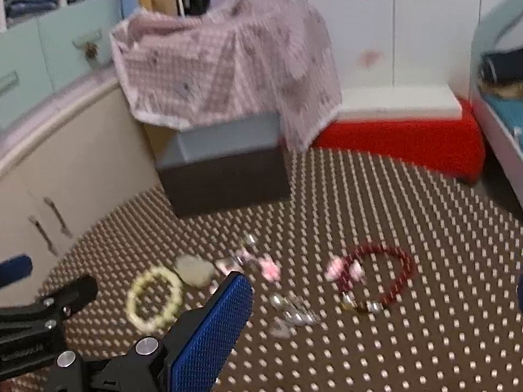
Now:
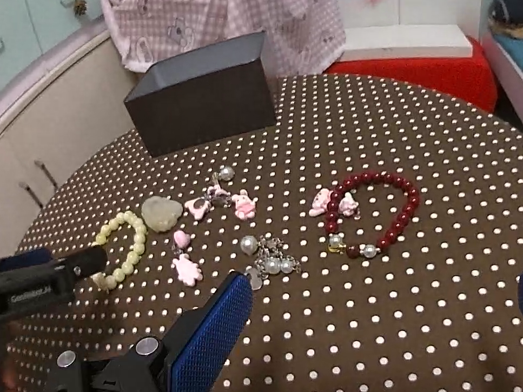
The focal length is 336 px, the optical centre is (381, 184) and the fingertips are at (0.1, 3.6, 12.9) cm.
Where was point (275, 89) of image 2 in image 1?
[289, 166]
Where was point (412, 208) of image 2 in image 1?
[407, 273]
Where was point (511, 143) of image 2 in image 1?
[489, 219]
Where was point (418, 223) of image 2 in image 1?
[412, 285]
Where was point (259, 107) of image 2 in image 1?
[276, 184]
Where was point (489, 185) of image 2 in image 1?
[469, 255]
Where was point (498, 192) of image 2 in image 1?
[477, 260]
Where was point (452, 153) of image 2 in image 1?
[440, 229]
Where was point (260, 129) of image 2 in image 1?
[277, 201]
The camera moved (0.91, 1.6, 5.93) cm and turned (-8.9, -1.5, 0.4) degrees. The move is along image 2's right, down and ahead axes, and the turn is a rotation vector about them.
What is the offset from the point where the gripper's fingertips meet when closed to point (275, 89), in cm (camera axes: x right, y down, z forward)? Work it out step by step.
In image 1: (289, 166)
Lens distortion: too large to triangulate
Estimated depth ~ 31.9 cm
Right of the camera ~ -10.7 cm
Down from the camera ~ -9.6 cm
Offset = (right, down, depth) - fingertips = (-10.7, -9.6, 31.9) - (0.1, 3.6, 12.9) = (-10.8, -13.2, 19.0) cm
Would closing now pinch that exact spot? no
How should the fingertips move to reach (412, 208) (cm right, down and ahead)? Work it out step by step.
In image 1: (407, 273)
Lens distortion: too large to triangulate
Estimated depth ~ 21.3 cm
Right of the camera = (x - centre x) * depth / focal length = (412 - 381) * 21.3 / 336 = 2.0 cm
Down from the camera = (y - centre y) * depth / focal length = (208 - 184) * 21.3 / 336 = 1.5 cm
Offset = (right, down, depth) - fingertips = (2.0, 1.5, 21.3) - (0.1, 3.6, 12.9) = (1.9, -2.1, 8.4) cm
Would closing now pinch that exact spot? no
